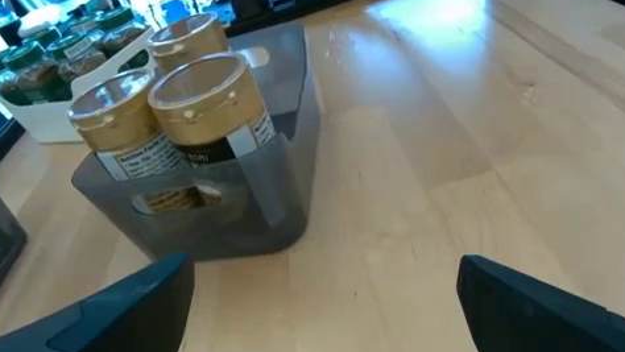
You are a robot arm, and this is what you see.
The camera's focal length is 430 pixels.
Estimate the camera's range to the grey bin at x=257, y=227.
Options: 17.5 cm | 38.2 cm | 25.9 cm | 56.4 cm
25.9 cm

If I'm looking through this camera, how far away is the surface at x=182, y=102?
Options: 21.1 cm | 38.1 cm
21.1 cm

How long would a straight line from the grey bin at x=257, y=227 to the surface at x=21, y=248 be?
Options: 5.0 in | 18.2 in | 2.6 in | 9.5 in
9.5 in

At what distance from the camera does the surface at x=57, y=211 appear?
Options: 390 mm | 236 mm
390 mm

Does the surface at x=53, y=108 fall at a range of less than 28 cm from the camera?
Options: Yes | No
No

